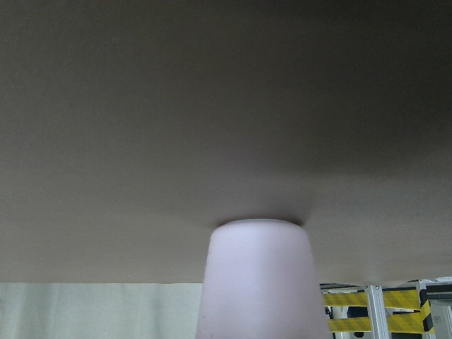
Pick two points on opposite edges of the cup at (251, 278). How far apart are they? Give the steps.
True span ≈ 6.0 cm
Opposite edges: (204, 278), (316, 278)
Apparent span = 316 − 204 = 112 px
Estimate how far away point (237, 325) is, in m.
0.151
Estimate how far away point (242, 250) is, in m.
0.169
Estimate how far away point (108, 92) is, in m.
0.071
